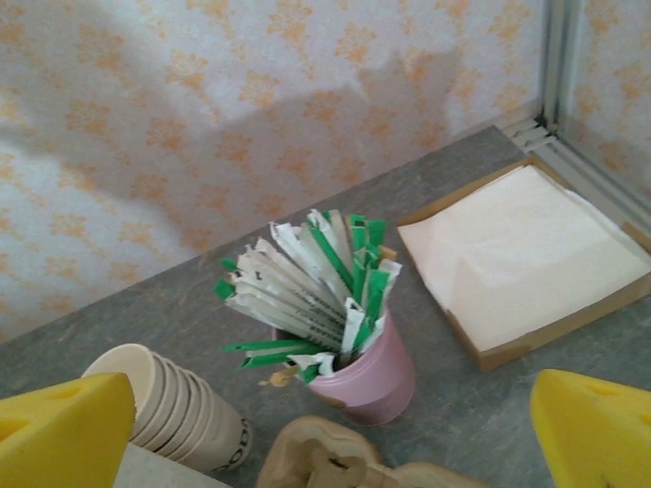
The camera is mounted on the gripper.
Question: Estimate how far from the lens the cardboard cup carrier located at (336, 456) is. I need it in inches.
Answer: 15.0

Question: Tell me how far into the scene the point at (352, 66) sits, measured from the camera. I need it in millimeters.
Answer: 546

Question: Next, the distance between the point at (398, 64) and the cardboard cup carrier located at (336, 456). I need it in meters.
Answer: 0.499

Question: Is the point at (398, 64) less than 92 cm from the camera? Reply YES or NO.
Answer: YES

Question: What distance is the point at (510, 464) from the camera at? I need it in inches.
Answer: 14.7

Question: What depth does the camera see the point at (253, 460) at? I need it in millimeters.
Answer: 455

